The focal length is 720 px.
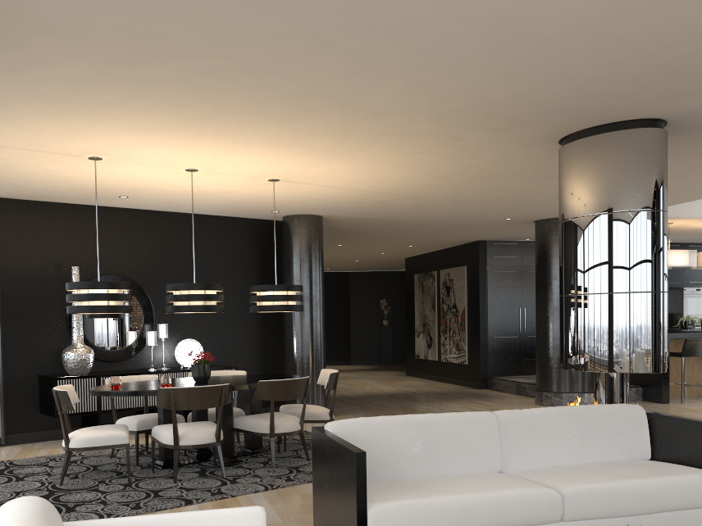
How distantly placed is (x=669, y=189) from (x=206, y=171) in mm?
5222

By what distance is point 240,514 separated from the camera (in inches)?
83.9

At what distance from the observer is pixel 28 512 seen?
176 centimetres

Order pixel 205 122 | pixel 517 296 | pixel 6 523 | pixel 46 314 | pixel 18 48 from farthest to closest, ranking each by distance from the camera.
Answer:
pixel 517 296, pixel 46 314, pixel 205 122, pixel 18 48, pixel 6 523

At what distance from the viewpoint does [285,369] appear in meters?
9.77

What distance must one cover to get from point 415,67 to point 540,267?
708 cm

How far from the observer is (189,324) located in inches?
365

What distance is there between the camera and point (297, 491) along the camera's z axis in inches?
214

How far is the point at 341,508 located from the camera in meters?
3.27

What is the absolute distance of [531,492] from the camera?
3.29 meters

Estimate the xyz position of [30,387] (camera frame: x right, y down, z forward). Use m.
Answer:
(-3.61, 1.40, 7.95)

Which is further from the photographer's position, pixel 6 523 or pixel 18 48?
pixel 18 48

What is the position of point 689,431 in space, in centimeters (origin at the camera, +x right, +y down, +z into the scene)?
(184, 91, 390)

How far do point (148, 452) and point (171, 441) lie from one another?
4.89ft

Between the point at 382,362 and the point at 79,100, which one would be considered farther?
the point at 382,362

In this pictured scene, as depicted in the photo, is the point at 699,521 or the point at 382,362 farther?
the point at 382,362

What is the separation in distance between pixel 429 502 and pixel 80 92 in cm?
321

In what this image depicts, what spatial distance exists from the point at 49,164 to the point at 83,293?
4.33 ft

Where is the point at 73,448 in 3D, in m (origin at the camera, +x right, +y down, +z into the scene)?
(-2.26, 1.50, 5.69)

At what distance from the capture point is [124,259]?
8781mm

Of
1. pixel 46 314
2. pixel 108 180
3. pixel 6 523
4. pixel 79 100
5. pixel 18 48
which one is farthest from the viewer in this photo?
pixel 46 314

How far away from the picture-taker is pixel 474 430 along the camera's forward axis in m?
3.87

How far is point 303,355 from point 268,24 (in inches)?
254
